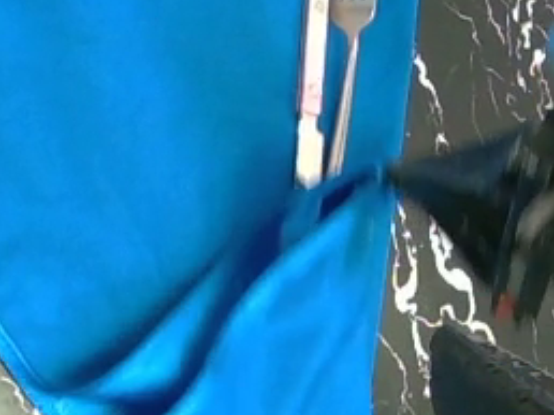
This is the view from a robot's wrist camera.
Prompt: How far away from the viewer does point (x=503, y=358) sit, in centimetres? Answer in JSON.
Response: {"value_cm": 12.8}

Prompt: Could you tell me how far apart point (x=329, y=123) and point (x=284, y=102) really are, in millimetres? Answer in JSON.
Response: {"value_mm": 30}

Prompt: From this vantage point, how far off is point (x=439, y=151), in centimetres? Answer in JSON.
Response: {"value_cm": 51.8}

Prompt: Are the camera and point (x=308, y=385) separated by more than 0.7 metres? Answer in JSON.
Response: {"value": false}

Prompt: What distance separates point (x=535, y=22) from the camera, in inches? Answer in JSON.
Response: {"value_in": 22.9}

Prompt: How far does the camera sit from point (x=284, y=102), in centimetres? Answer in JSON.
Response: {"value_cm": 44.3}

